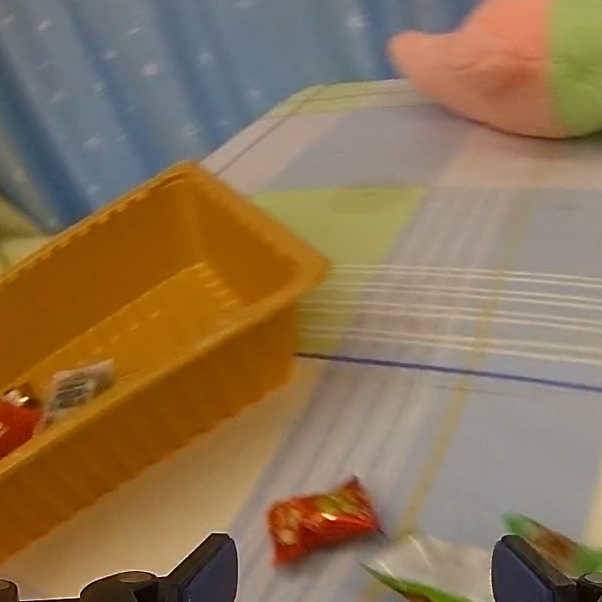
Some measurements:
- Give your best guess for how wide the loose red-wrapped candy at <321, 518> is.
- 2.5 centimeters.
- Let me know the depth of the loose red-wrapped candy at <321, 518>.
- 25.6 centimeters.
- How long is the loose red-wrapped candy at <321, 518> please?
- 4.5 centimeters.
